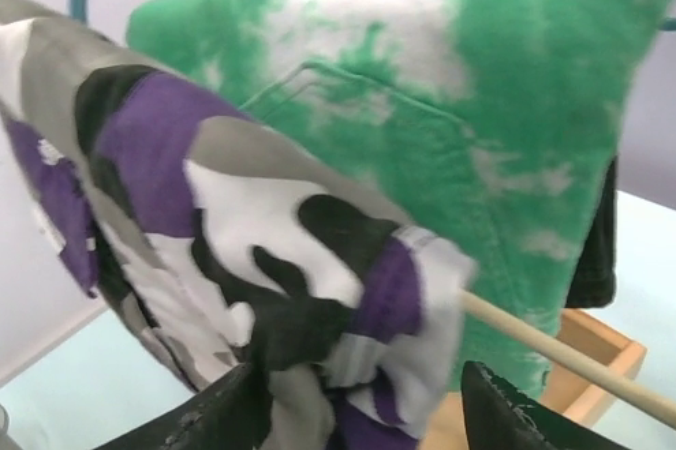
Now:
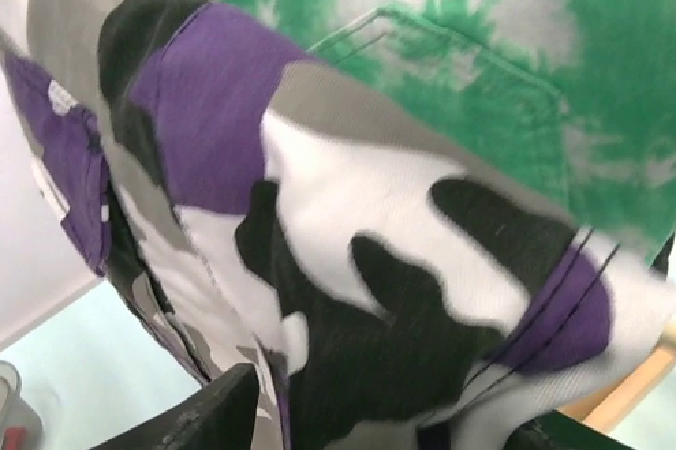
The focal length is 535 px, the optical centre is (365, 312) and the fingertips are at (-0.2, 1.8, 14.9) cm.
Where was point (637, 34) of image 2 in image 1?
[513, 69]
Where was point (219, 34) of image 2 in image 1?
[156, 99]
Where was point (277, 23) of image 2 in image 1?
[221, 80]
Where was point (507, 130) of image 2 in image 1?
[424, 155]
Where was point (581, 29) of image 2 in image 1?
[468, 67]
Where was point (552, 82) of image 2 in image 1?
[454, 113]
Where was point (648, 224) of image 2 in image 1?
[557, 227]
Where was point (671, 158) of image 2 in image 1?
[562, 169]
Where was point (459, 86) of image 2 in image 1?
[378, 121]
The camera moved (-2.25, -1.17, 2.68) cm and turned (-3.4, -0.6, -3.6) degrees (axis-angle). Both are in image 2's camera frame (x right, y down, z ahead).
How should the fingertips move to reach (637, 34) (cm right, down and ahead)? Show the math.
Same point in image 1: (513, 69)
Lens distortion: small
Corrected for the turn = (513, 69) rotated by (3.4, 0.6, 3.6) degrees = (540, 39)
Parallax in x = 540 - 637 = -97 px
Pixels from centre = 540 - 365 = 175 px
Depth = (focal length · move right - pixels from centre · move ahead) / parallax = (535 · (-2.25) - 175 · 2.68) / (-97) = (-1203.75 - 469) / (-97) = -1672.75 / (-97) = 17.2 cm
Right of the camera ≈ 8.9 cm
Down from the camera ≈ -9.1 cm
Offset = (right, down, depth) - fingertips = (8.9, -9.1, 17.2) - (-0.2, 1.8, 14.9) = (9.1, -10.9, 2.3) cm
Between the fingers? no
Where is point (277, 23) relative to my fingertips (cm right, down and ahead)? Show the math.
Same point in image 1: (221, 80)
Lens distortion: small
Corrected for the turn = (221, 80) rotated by (3.4, 0.6, 3.6) degrees = (239, 33)
Parallax in x = 239 - 277 = -38 px
Pixels from centre = 239 - 365 = -126 px
Depth = (focal length · move right - pixels from centre · move ahead) / parallax = (535 · (-2.25) - (-126) · 2.68) / (-38) = (-1203.75 - (-337.68)) / (-38) = -866.07 / (-38) = 22.8 cm
Right of the camera = (x - centre x) · depth / focal length = (277 - 365) · 22.8 / 535 = -3.8 cm
Down from the camera = (y - centre y) · depth / focal length = (23 - 312) · 22.8 / 535 = -12.3 cm
Offset = (right, down, depth) - fingertips = (-3.8, -12.3, 22.8) - (-0.2, 1.8, 14.9) = (-3.6, -14.1, 7.9) cm
Between the fingers? no
